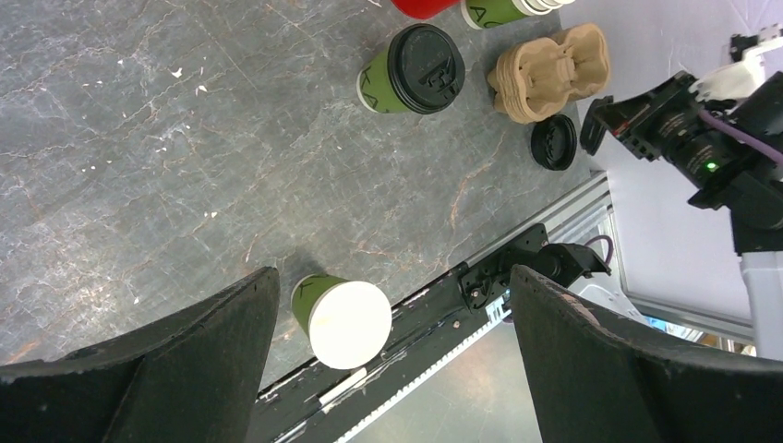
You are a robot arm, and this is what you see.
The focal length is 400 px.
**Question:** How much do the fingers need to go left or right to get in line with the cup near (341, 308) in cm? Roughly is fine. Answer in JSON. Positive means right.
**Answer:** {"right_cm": -5}

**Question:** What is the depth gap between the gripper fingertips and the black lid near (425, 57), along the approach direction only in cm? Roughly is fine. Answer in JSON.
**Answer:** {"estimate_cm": 30}

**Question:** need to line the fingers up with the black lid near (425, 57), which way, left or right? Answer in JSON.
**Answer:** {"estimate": "right"}

